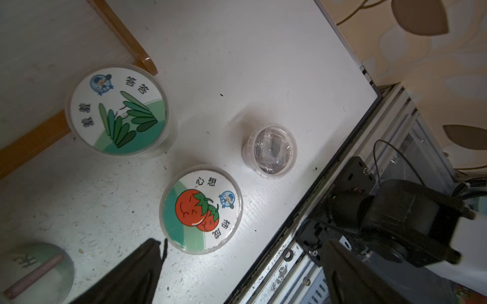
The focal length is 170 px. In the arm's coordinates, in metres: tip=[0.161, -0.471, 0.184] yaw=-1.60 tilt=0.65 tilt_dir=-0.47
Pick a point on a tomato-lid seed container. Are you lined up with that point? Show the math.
Tomato-lid seed container: at (201, 209)
Where the gripper would land if lowered vertically: (218, 214)
Error right in the image ≈ -0.016 m
Error up in the image ≈ 0.006 m
Image right, in the arm's axes = (cos(yaw), sin(yaw)) = (cos(-1.60), sin(-1.60)) = (-0.029, -1.000)
Image up, in the arm's axes = (-sin(yaw), cos(yaw)) = (1.000, -0.029)
Move = error right × image right + error up × image up = -0.016 × (-0.029, -1.000) + 0.006 × (1.000, -0.029) = (0.006, 0.016) m
Goal = tip + move = (0.161, -0.471) + (0.006, 0.016) = (0.167, -0.455) m
Length of the move = √(0.006² + 0.016²) = 0.017 m
Lined up (within 0.02 m)? 0.017 < 0.02, so yes
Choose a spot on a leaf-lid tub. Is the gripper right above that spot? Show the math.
Leaf-lid tub: at (117, 110)
Where the gripper would land if lowered vertically: (218, 214)
Error right in the image ≈ -0.093 m
Error up in the image ≈ 0.091 m
Image right, in the arm's axes = (cos(yaw), sin(yaw)) = (cos(-1.60), sin(-1.60)) = (-0.029, -1.000)
Image up, in the arm's axes = (-sin(yaw), cos(yaw)) = (1.000, -0.029)
Move = error right × image right + error up × image up = -0.093 × (-0.029, -1.000) + 0.091 × (1.000, -0.029) = (0.094, 0.090) m
Goal = tip + move = (0.161, -0.471) + (0.094, 0.090) = (0.255, -0.381) m
Length of the move = √(0.094² + 0.090²) = 0.130 m
Lined up (within 0.02 m)? 0.130 ≥ 0.02, so no
